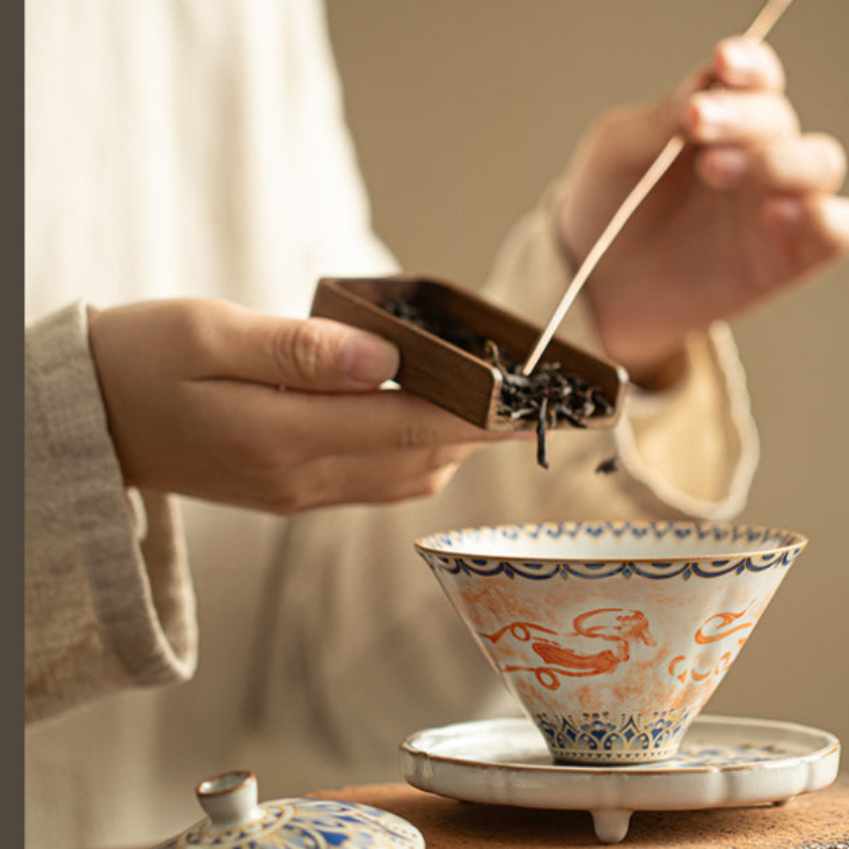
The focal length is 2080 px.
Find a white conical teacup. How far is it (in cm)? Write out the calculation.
Position in the image: (612, 622)
Endpoints: (461, 616), (756, 622)
Size in the image = sqrt((756 - 461)^2 + (622 - 616)^2) = 295 px
True size ≈ 8.0 cm
Depth = focal length * true size / size in the image = 2080 * 8.0 / 295 = 56.4 cm
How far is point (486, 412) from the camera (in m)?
0.60
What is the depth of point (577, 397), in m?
0.64
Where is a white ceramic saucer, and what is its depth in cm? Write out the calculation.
Position in the image: (620, 788)
Endpoints: (405, 768), (836, 768)
Size in the image = 836 - 405 = 431 px
True size ≈ 11.6 cm
Depth = focal length * true size / size in the image = 2080 * 11.6 / 431 = 56.0 cm
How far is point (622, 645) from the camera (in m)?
0.55
